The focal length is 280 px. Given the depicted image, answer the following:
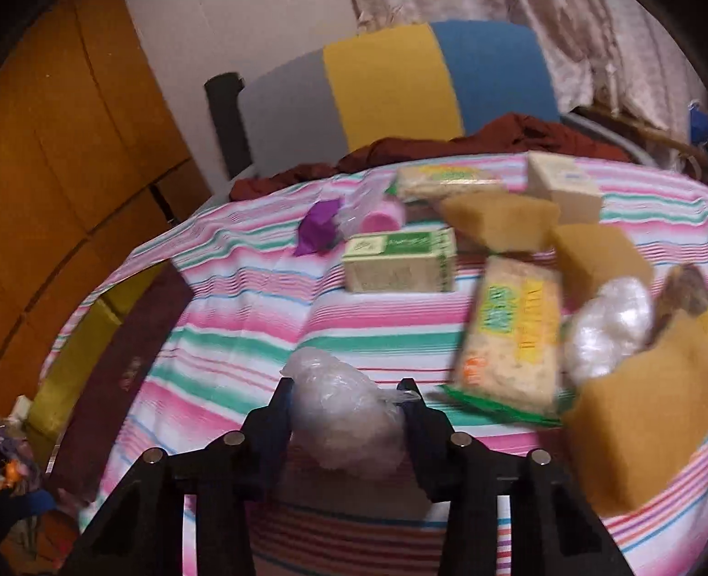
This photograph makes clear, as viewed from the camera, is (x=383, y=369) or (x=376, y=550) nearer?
(x=376, y=550)

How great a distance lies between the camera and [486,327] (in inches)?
4.99

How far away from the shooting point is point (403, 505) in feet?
0.294

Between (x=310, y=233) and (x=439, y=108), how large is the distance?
2.489 ft

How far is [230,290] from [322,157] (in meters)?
0.781

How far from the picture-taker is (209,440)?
0.450ft

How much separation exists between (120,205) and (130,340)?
3.372 feet

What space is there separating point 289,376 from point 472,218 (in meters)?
0.151

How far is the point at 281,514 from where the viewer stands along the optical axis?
0.096 metres

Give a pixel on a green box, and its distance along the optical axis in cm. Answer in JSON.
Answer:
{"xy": [400, 261], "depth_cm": 17.0}

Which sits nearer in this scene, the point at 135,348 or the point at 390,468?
the point at 390,468

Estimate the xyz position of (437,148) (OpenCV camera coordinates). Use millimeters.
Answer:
(133, -223, 392)

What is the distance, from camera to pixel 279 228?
330mm

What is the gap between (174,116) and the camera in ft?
3.457

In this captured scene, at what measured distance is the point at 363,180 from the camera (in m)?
0.386

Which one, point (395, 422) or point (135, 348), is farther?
point (135, 348)

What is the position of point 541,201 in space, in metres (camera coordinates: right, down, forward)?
(0.132, -0.064, 0.160)

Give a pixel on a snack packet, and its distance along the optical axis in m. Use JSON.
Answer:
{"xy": [513, 337], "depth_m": 0.117}

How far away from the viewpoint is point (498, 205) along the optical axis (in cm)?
17.4
